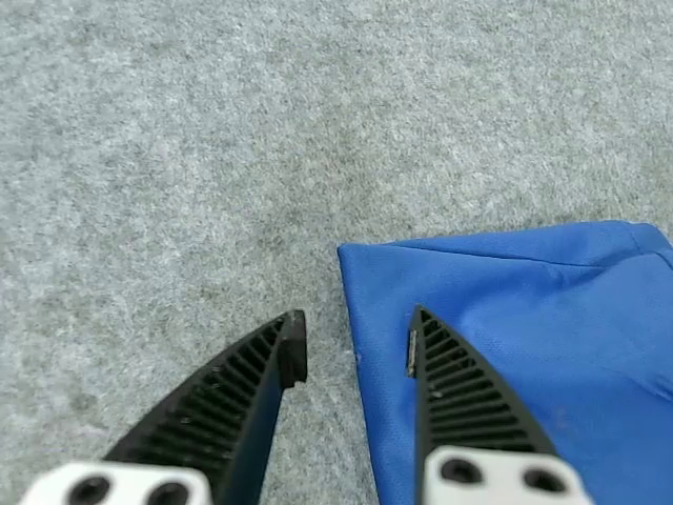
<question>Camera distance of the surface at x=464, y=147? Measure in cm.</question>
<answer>26.3 cm.</answer>
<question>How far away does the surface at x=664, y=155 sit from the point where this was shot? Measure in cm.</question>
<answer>29.6 cm.</answer>
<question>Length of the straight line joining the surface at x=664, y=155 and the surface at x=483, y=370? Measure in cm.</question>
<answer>27.5 cm.</answer>
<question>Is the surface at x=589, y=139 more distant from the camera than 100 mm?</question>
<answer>Yes.</answer>
